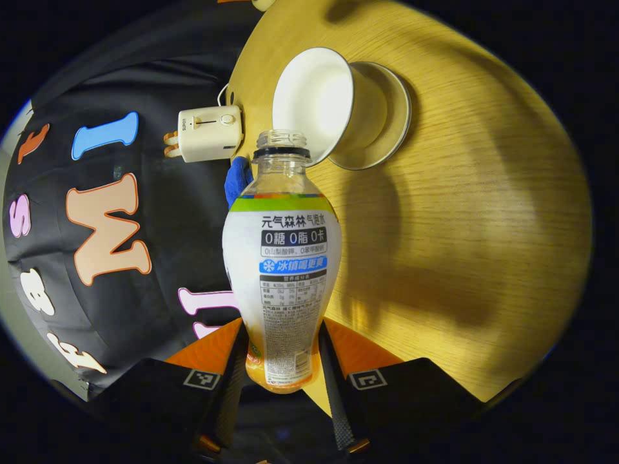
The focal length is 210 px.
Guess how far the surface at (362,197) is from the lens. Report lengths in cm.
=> About 16.2 centimetres
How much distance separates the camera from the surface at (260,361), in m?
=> About 0.105 metres
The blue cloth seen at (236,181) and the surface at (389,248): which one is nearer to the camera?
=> The surface at (389,248)
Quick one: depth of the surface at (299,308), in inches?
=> About 3.5 inches
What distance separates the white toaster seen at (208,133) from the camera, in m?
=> About 0.364 metres
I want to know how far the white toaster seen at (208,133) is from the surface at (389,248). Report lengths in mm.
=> About 437 millimetres
